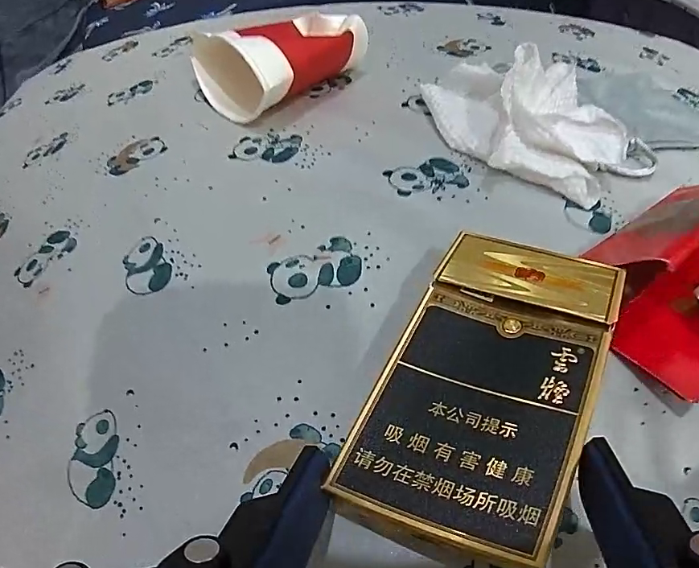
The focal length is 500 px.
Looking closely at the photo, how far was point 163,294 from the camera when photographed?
18.3 centimetres

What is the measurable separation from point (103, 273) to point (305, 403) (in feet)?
0.36

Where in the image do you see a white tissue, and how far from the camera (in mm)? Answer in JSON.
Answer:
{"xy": [530, 121], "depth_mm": 199}

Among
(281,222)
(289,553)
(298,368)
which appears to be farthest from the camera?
(281,222)

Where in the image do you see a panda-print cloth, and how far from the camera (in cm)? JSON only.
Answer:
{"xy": [88, 281], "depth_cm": 19.2}

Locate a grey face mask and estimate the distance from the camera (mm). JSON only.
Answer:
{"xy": [659, 113], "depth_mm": 245}

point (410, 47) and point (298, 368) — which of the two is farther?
point (410, 47)

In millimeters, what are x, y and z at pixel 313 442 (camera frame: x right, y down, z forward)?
(-12, 47, 143)

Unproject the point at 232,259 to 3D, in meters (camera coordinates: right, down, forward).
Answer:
(-0.046, -0.010, 0.191)

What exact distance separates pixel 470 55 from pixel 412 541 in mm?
289

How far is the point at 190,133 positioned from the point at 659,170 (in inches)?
9.91

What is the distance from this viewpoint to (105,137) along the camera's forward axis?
0.27 metres

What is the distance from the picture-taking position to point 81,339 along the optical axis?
0.17 m

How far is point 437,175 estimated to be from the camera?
0.22m

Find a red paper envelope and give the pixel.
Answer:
(675,273)

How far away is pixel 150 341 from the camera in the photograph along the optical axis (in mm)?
170

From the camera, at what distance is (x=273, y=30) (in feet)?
0.80

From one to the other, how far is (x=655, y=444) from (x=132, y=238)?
22.0 cm

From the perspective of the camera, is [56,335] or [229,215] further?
[229,215]

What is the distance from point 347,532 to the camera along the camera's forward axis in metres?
0.12

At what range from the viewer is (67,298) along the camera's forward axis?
18.7 cm
